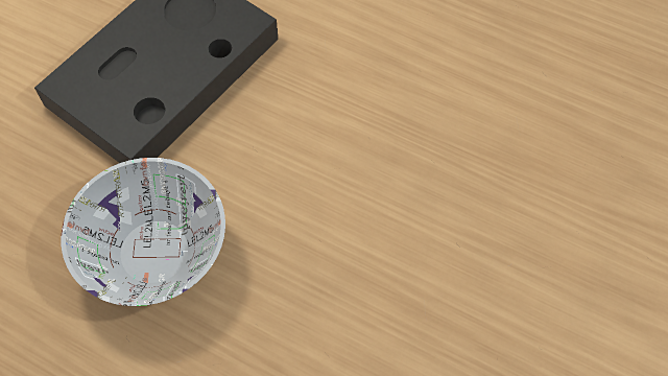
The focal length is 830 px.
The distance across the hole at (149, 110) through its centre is 25 mm.
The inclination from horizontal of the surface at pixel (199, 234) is 51°.
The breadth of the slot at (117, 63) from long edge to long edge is 18 mm.
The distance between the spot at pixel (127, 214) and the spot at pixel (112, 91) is 105 mm.
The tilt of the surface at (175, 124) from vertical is 1°.
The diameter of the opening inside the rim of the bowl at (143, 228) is 110 mm.
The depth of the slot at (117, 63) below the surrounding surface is 5 mm.
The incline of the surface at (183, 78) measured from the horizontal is 0°.
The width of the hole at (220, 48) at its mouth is 20 mm.
